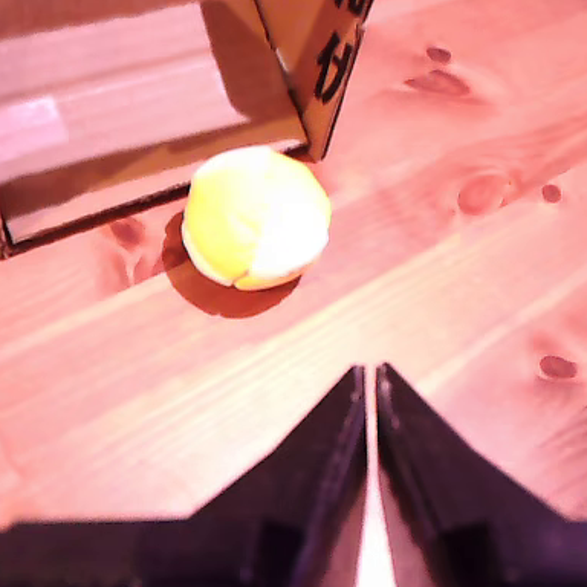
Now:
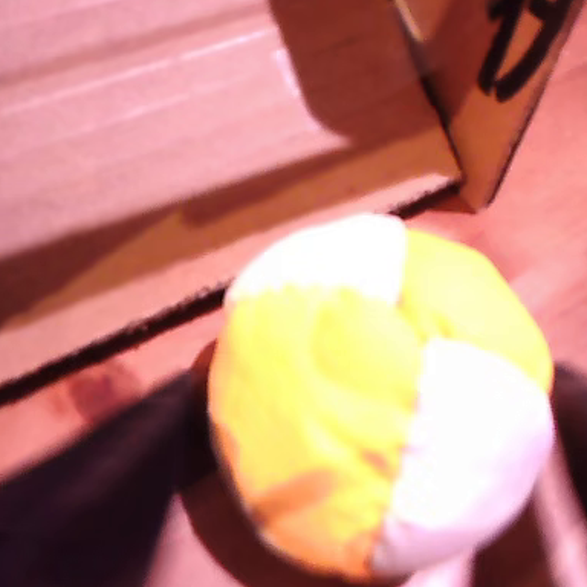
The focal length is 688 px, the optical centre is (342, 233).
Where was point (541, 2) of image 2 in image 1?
[337, 60]
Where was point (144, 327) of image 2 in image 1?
[148, 200]
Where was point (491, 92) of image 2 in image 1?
[319, 99]
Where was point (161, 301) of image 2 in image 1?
[157, 187]
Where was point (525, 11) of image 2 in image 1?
[331, 63]
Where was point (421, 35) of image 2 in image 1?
[288, 69]
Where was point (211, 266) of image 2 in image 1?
[180, 173]
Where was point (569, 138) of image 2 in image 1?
[371, 128]
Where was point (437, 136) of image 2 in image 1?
[296, 120]
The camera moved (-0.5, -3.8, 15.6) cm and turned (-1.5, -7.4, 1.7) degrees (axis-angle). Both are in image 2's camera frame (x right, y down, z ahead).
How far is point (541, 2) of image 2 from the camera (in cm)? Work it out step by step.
Same point in image 1: (337, 60)
Lens distortion: small
Corrected for the turn = (337, 60) rotated by (1.5, 7.4, -1.7) degrees = (421, 38)
Shift in x = 421 - 541 = -120 px
Pixels from centre = 421 - 342 = 79 px
Depth = (focal length * move right - pixels from centre * move ahead) / shift = (688 * (-0.5) - 79 * 15.6) / (-120) = (-344 - 1232.4) / (-120) = -1576.4 / (-120) = 13.1 cm
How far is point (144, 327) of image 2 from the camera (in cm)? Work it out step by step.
Same point in image 1: (148, 200)
Lens distortion: small
Corrected for the turn = (148, 200) rotated by (1.5, 7.4, -1.7) degrees = (240, 187)
Shift in y = 187 - 327 = -140 px
Pixels from centre = 187 - 233 = -46 px
Depth = (focal length * move down - pixels from centre * move ahead) / shift = (688 * (-3.8) - (-46) * 15.6) / (-140) = (-2614.4 - (-717.6)) / (-140) = -1896.8 / (-140) = 13.5 cm
